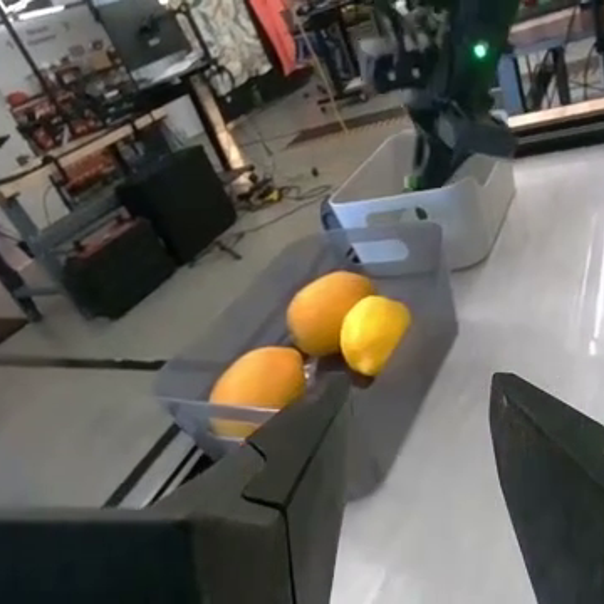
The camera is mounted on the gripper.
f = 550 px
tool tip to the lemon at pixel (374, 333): 10.1 inches.
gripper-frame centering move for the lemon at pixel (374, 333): Left: 0.5 inches, down: 3.4 inches.
